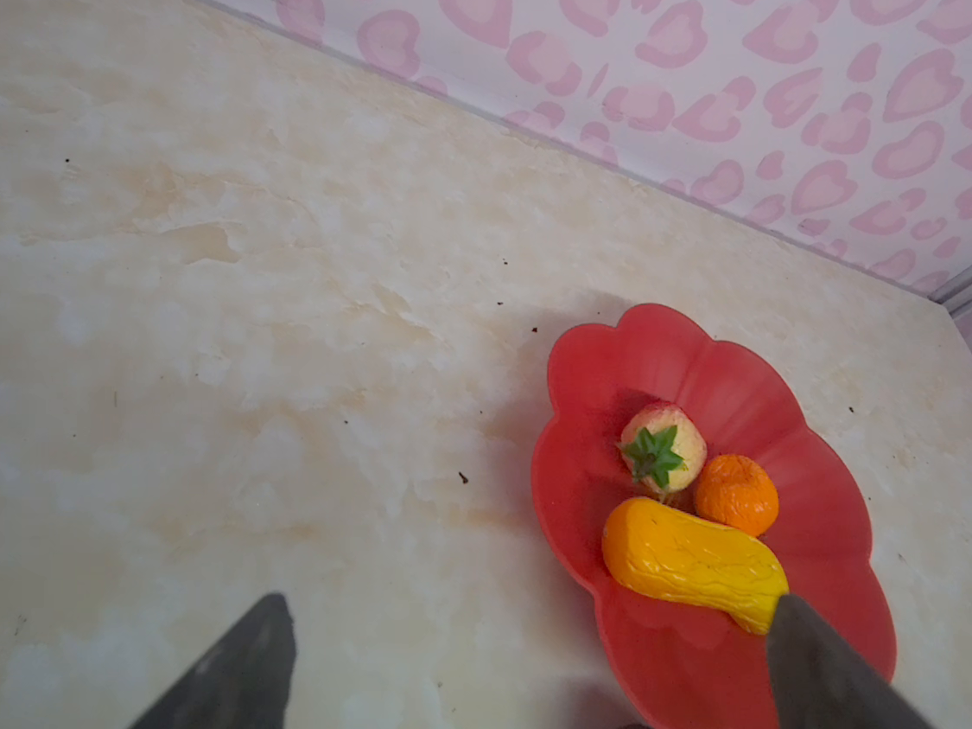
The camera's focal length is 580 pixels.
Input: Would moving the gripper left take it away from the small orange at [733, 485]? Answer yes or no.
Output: yes
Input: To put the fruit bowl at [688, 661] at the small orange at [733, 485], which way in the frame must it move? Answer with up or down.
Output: up
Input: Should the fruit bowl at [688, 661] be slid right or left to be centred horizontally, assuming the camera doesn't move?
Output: left
